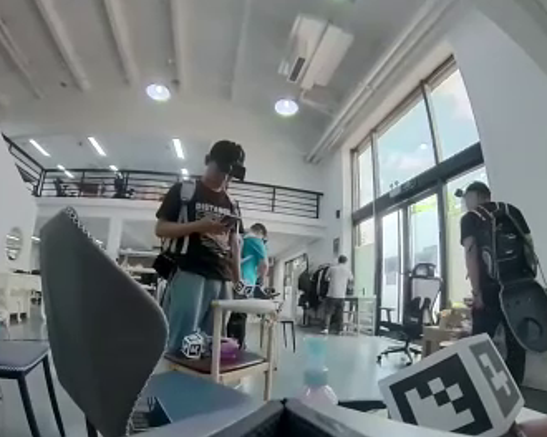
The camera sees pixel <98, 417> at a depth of 0.9 feet.
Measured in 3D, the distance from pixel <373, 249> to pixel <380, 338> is 5.7 feet.
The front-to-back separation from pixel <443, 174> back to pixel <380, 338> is 2.5 feet.
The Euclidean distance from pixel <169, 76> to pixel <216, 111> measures 4.8 feet.
